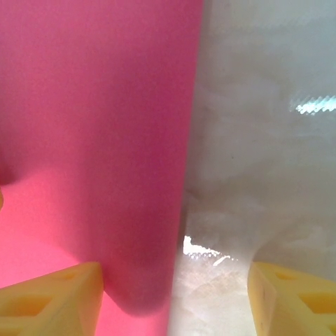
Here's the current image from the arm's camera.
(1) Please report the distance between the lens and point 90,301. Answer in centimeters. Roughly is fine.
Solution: Maybe 8 centimeters.
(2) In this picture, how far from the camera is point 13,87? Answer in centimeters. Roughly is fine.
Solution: Estimated at 9 centimeters.
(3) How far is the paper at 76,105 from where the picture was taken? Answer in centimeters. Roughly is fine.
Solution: Roughly 8 centimeters from the viewpoint.
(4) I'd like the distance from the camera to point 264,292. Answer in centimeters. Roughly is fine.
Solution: Maybe 8 centimeters.
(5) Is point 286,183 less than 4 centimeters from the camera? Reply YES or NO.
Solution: NO.
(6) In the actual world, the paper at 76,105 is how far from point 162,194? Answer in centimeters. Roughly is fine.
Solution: Close to 4 centimeters.
